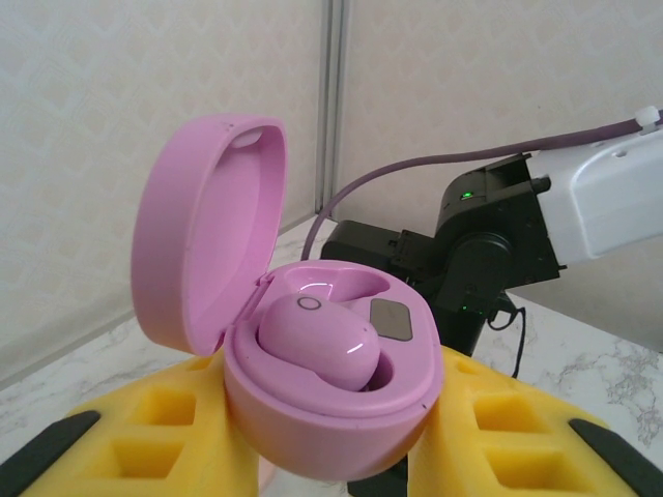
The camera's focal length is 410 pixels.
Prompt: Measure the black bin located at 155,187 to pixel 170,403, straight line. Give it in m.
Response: I don't see the black bin anywhere in the frame.

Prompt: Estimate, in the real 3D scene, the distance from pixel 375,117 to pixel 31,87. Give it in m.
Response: 0.543 metres

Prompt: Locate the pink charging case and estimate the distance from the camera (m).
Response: 329,414, 0.061 metres

